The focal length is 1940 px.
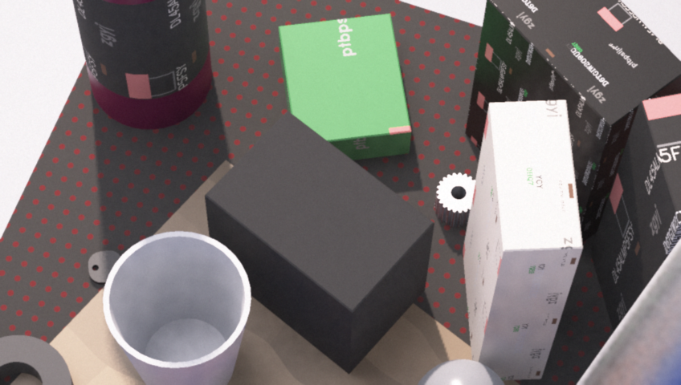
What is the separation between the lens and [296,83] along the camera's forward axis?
117.6cm

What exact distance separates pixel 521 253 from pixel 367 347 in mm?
190

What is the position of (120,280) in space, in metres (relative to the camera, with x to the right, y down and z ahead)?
(-0.120, 0.048, 1.058)

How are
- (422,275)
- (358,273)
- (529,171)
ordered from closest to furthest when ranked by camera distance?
(529,171)
(358,273)
(422,275)

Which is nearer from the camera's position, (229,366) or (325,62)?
(229,366)

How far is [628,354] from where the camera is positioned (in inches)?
31.45

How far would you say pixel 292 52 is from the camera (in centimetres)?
118.5

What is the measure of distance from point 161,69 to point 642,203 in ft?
0.971

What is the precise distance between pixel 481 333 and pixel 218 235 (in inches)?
6.29

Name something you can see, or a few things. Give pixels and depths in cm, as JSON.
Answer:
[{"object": "gear", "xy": [454, 200], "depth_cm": 115.3}]

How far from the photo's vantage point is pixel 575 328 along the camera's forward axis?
114.3 centimetres

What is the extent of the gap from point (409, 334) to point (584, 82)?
20.1cm

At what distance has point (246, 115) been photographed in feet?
3.939

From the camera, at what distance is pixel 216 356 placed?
103.1cm

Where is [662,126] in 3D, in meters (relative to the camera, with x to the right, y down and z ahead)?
(0.163, -0.034, 0.980)

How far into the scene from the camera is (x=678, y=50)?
207.6 centimetres

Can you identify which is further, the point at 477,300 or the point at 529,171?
the point at 477,300

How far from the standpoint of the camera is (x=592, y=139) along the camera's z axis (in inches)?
41.14
